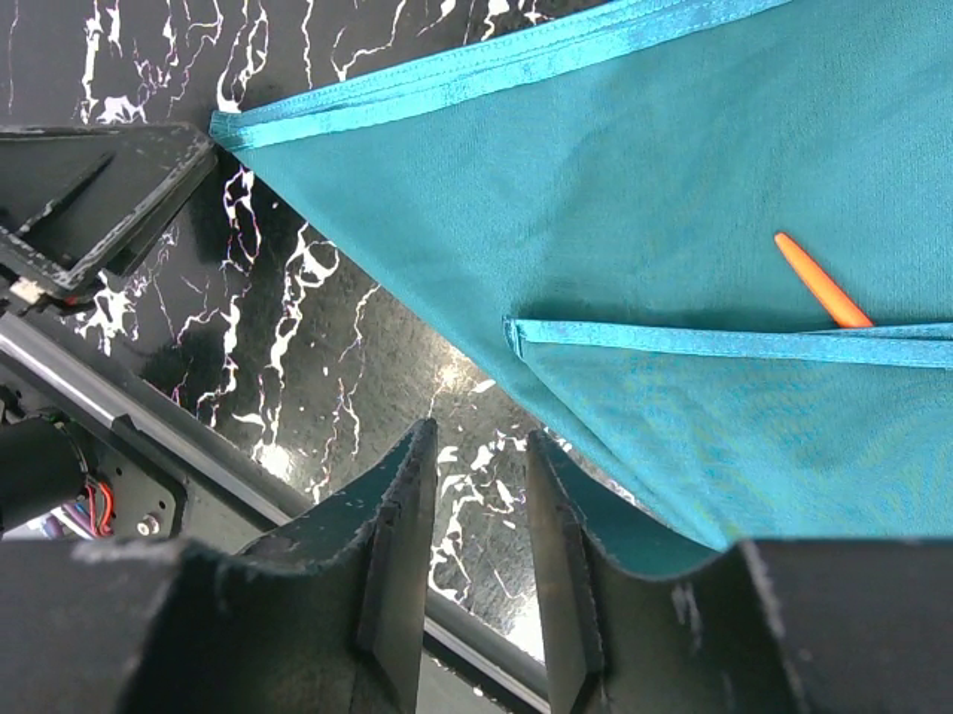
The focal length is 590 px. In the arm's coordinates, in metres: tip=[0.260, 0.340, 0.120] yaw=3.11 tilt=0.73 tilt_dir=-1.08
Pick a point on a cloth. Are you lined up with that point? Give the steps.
Cloth: at (571, 189)
Where the gripper would land if it went straight down: (574, 357)
Gap right in the image ≈ -0.006 m
Gap up in the image ≈ 0.064 m
Image right, in the arm's axes = (cos(yaw), sin(yaw)) = (cos(3.11), sin(3.11)) = (-1.000, 0.032)
Image up, in the arm's axes = (-sin(yaw), cos(yaw)) = (-0.032, -1.000)
Move = gap right × image right + gap up × image up = -0.006 × (-1.000, 0.032) + 0.064 × (-0.032, -1.000) = (0.004, -0.064) m
Target = tip + move = (0.260, 0.340) + (0.004, -0.064) = (0.264, 0.276) m
Length of the move = √(0.004² + (-0.064)²) = 0.064 m
Lined up (within 0.02 m)? 0.064 ≥ 0.02, so no
